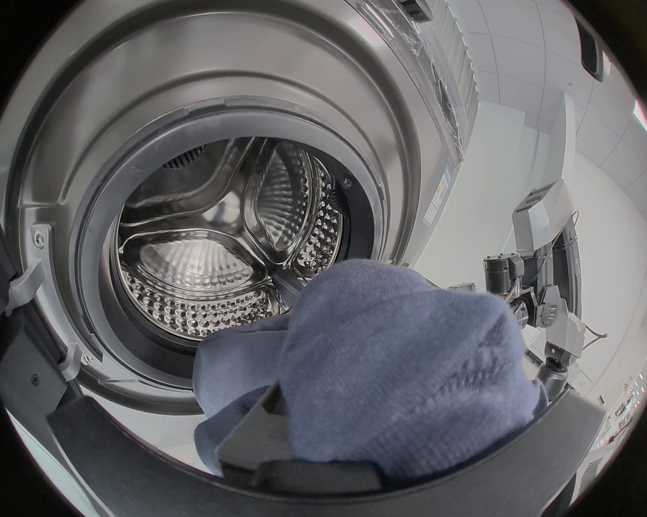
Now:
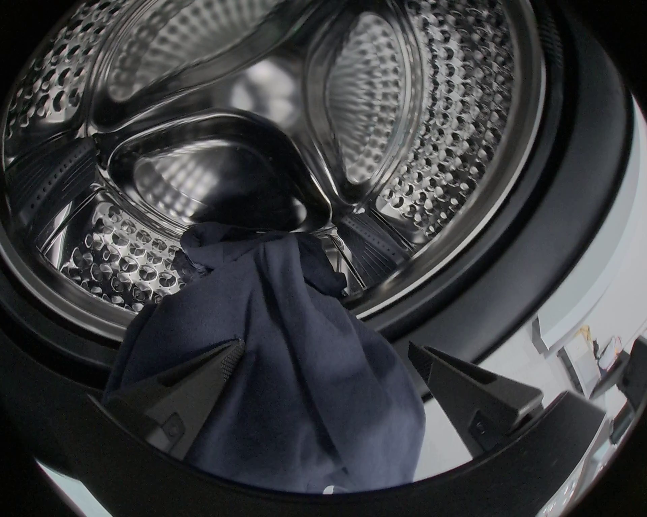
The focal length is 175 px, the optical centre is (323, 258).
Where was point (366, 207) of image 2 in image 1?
[290, 263]
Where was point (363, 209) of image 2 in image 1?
[288, 264]
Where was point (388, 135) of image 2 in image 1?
[301, 217]
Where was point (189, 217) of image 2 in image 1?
[177, 280]
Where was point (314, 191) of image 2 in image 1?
[254, 259]
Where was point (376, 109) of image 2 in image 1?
[287, 206]
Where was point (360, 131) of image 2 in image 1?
[279, 221]
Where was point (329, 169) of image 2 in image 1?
[261, 246]
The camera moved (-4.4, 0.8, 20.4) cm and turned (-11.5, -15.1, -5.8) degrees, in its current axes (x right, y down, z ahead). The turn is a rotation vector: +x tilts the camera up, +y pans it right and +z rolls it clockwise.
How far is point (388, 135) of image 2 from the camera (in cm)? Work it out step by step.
Same point in image 1: (301, 217)
Lens distortion: too large to triangulate
Depth by eye ~ 25.8 cm
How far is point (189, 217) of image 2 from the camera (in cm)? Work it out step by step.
Same point in image 1: (177, 280)
Lens distortion: too large to triangulate
Depth by eye ~ 23.4 cm
